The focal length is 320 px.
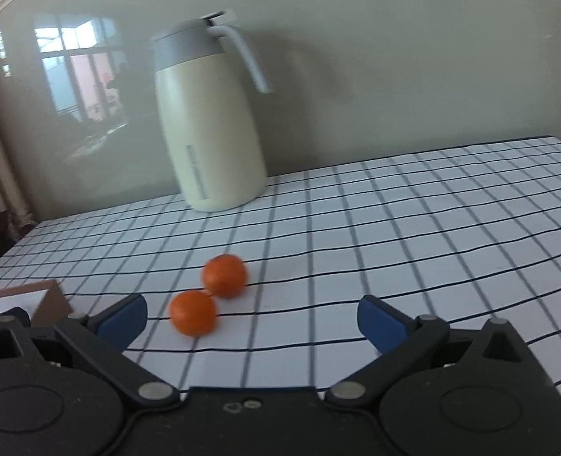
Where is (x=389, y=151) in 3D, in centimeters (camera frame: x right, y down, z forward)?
(19.4, -13.3, 54.6)

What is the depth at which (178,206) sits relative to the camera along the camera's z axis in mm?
519

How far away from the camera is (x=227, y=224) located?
42.8 cm

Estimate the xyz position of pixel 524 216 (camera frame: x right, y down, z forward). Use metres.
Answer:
(0.278, -0.011, 0.295)

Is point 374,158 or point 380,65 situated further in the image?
point 374,158

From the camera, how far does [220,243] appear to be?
0.387 meters

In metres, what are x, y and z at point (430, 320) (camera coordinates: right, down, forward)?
(0.045, 0.028, 0.088)

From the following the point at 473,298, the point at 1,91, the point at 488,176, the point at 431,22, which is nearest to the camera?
the point at 473,298

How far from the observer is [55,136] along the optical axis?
1.850 feet

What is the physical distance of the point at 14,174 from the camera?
23.93 inches

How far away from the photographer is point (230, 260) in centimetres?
29.1

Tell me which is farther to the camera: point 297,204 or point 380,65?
point 380,65

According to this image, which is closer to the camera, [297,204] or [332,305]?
[332,305]

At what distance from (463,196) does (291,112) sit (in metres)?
0.308

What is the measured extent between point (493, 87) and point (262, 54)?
16.82 inches

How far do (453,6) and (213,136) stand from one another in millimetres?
473

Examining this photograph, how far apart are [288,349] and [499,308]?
0.169 meters

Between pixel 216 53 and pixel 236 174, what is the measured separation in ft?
0.565

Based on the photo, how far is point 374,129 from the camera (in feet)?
1.741

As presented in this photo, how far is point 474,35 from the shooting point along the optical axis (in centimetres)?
42.9

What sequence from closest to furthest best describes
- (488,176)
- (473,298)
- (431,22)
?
(473,298) → (488,176) → (431,22)

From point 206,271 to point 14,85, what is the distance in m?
0.680

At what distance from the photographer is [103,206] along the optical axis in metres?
0.636
